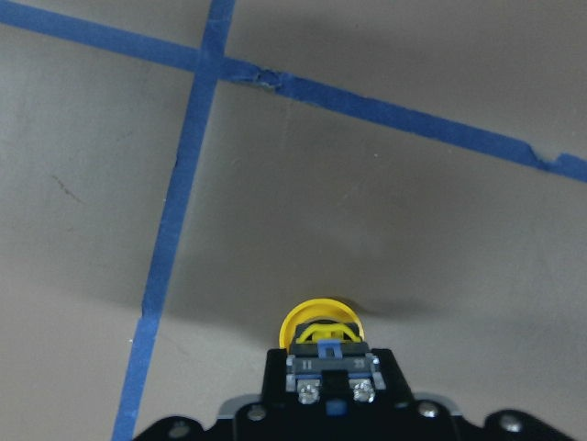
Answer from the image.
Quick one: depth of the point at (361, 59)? ~0.184 m
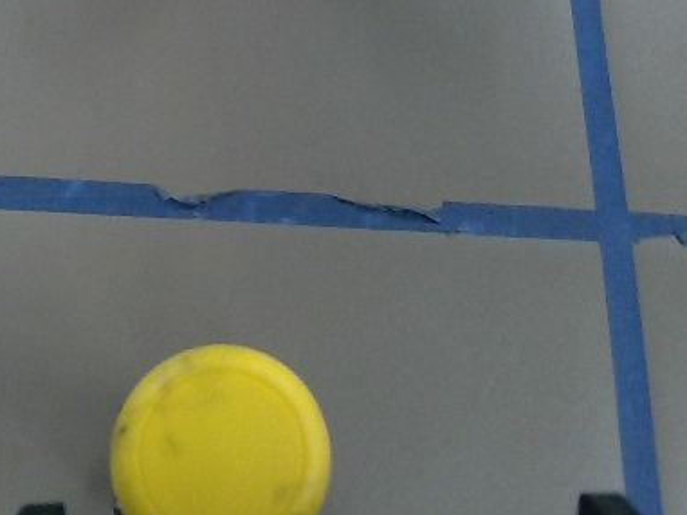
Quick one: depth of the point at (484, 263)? ~0.245 m
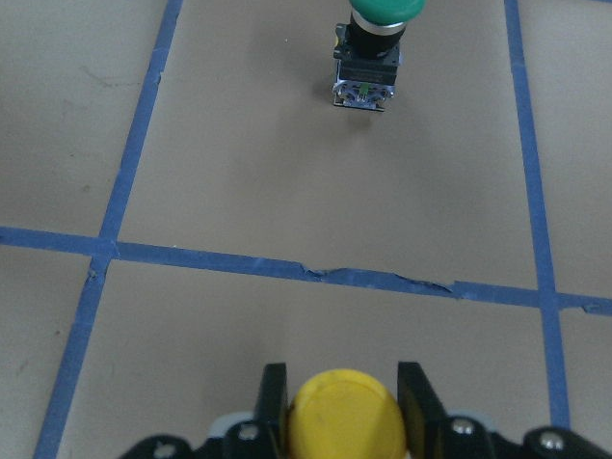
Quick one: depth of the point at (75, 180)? ~0.251 m
